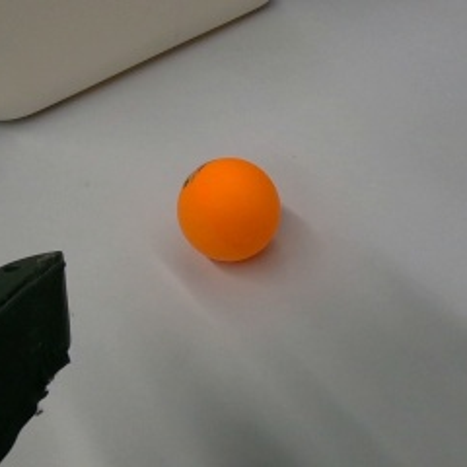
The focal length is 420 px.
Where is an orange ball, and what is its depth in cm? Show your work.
Pixel: (230, 199)
Endpoints: (178, 209), (279, 209)
Span in the image = 279 - 178 = 101 px
Real span ≈ 3.8 cm
Depth = focal length × real span / span in the image = 420 × 3.8 / 101 = 15.8 cm
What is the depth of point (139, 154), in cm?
22.4
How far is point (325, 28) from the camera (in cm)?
29.3
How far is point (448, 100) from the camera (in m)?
0.229
